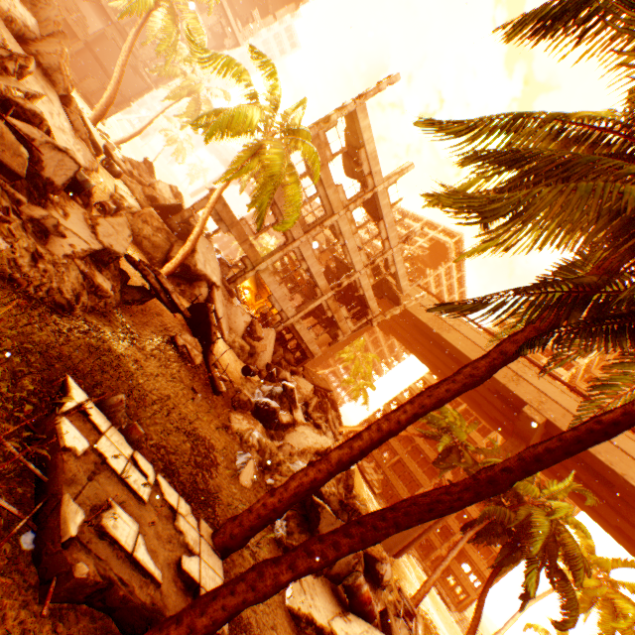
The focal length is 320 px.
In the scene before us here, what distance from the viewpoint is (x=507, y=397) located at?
2906 cm

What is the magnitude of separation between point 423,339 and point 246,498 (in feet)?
114

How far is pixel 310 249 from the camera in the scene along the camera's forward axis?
20.5m

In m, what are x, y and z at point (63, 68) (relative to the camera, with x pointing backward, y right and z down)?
(-11.02, -8.83, -8.62)

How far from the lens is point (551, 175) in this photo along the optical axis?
3365 millimetres

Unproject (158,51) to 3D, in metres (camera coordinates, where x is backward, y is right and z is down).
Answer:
(-17.62, -8.84, -14.79)

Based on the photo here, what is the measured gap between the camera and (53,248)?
22.7 ft

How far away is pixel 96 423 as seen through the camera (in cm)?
480

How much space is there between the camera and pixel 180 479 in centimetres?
621

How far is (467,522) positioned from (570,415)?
12164 millimetres

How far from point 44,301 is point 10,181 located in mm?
2237

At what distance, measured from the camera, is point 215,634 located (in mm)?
3787

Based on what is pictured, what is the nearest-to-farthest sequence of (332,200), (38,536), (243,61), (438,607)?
1. (38,536)
2. (332,200)
3. (438,607)
4. (243,61)

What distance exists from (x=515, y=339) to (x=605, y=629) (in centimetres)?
3189

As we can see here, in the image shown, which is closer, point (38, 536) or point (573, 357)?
point (38, 536)

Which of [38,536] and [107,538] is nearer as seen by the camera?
[38,536]

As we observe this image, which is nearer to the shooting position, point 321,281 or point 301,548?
point 301,548

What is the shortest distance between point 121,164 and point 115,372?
50.7 feet

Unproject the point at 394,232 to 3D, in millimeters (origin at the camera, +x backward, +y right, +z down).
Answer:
(-22984, 5567, -6141)

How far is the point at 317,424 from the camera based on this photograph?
46.4ft

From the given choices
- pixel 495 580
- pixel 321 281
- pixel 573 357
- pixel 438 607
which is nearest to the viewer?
pixel 573 357

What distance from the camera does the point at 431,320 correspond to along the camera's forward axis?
35250mm

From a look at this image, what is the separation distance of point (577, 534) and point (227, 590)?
3674 centimetres
